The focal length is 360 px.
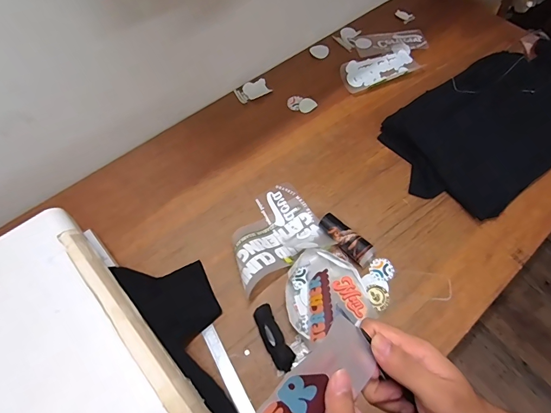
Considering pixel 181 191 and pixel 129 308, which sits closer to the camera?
pixel 129 308

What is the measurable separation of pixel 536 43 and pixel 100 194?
1.395 m

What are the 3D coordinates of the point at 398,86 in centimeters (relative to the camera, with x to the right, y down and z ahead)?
(37.7, -36.5, 106.0)

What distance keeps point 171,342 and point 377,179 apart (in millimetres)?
601

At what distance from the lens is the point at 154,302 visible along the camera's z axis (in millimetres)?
694

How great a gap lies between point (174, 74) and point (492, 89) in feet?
2.954

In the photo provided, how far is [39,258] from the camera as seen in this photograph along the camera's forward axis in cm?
68.1

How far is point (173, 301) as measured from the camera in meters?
0.721

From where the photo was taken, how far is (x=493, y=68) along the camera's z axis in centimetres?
98.5

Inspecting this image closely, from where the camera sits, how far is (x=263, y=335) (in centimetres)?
72.2

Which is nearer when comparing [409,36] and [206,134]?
[206,134]

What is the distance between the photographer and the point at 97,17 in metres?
0.854

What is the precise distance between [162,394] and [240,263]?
0.961 feet

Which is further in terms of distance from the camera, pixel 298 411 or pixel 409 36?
pixel 409 36

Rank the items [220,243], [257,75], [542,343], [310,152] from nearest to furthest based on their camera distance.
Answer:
1. [220,243]
2. [310,152]
3. [257,75]
4. [542,343]

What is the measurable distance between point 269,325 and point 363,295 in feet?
0.657

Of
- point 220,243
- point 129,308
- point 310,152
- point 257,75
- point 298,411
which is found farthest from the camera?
point 257,75

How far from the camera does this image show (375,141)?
3.215 feet

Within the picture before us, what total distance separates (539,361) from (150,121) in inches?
66.62

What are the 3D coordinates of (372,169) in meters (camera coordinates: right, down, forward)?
(0.257, -0.096, 0.927)

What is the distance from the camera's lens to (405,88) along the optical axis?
3.465ft

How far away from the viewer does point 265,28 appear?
113.7 cm

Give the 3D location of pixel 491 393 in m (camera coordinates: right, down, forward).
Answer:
(0.839, 0.728, 1.315)
